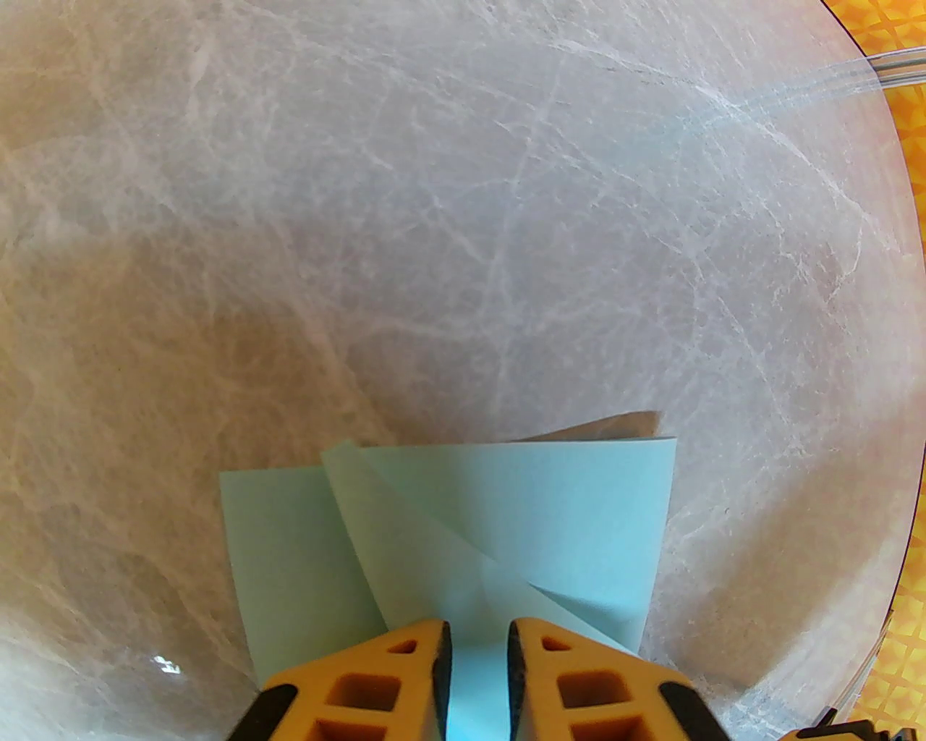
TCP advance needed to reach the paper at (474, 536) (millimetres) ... 8
